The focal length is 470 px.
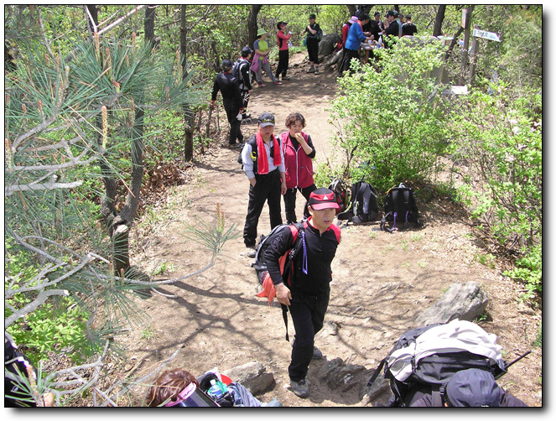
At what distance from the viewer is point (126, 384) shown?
417 centimetres

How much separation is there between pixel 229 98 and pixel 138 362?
236 inches

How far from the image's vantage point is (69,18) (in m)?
5.33

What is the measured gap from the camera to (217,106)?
35.8 ft

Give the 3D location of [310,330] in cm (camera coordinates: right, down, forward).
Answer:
(26, 95, 372)

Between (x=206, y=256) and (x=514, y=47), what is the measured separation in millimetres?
8543

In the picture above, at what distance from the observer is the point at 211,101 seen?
9352 mm

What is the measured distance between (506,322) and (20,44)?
4989mm

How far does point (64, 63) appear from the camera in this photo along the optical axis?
2.63 m

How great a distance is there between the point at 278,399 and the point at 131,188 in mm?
2879

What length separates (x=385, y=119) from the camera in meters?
6.58

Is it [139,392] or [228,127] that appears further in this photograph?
[228,127]

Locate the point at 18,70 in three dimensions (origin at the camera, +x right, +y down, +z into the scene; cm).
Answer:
(-154, -83, 279)

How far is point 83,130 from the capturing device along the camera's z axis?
258cm

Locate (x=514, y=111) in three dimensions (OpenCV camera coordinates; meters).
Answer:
(2.67, -1.12, 5.31)

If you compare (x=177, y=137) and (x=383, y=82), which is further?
(x=177, y=137)

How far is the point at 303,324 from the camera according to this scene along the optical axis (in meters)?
3.72

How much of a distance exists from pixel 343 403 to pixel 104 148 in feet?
9.29

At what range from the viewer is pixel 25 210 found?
109 inches

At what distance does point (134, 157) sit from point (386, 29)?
33.6ft

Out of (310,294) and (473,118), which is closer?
(310,294)

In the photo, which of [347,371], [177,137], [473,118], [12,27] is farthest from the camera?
[177,137]

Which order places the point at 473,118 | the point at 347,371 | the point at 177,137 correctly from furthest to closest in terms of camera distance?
the point at 177,137, the point at 473,118, the point at 347,371
